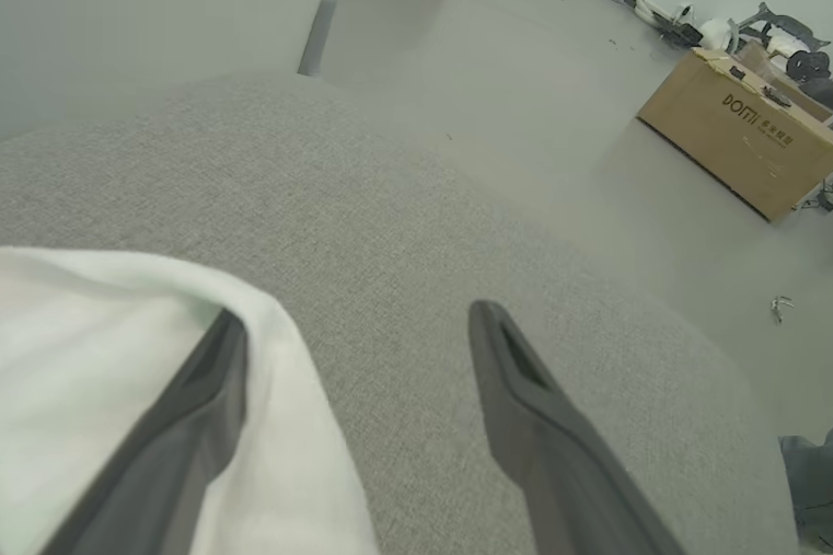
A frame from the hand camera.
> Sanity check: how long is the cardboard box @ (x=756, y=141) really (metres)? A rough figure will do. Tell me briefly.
The maximum extent of the cardboard box @ (x=756, y=141) is roughly 0.52 m.
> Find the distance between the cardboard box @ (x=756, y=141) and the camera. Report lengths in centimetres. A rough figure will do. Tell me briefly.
From the viewpoint of this photo, the cardboard box @ (x=756, y=141) is 153 cm away.
